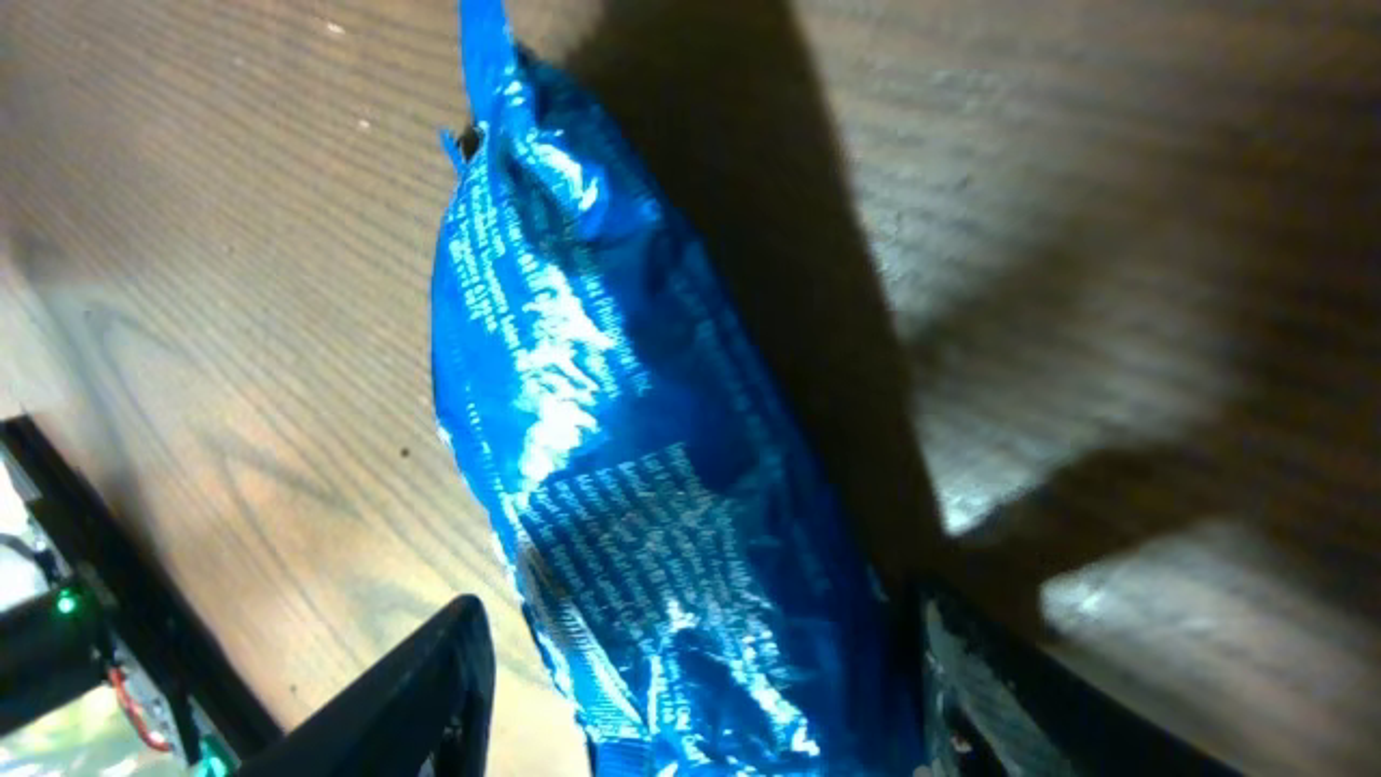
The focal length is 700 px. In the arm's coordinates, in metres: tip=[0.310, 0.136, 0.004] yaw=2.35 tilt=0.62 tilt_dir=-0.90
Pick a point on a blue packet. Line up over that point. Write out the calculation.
Blue packet: pixel (693, 579)
Where the gripper would land: (682, 642)
Error right in the image ≈ 0.006 m
Error up in the image ≈ 0.018 m
Image right, in the arm's axes = (cos(yaw), sin(yaw)) = (cos(2.35), sin(2.35)) = (-0.703, 0.711)
Image up, in the arm's axes = (-sin(yaw), cos(yaw)) = (-0.711, -0.703)
Move = error right · image right + error up · image up = 0.006 · (-0.703, 0.711) + 0.018 · (-0.711, -0.703) = (-0.017, -0.008) m
Target = tip + move = (0.310, 0.136) + (-0.017, -0.008) = (0.293, 0.128) m
Distance to move = √((-0.017)² + (-0.008)²) = 0.019 m
Lined up already (within 0.02 m)? 0.019 < 0.02, so yes
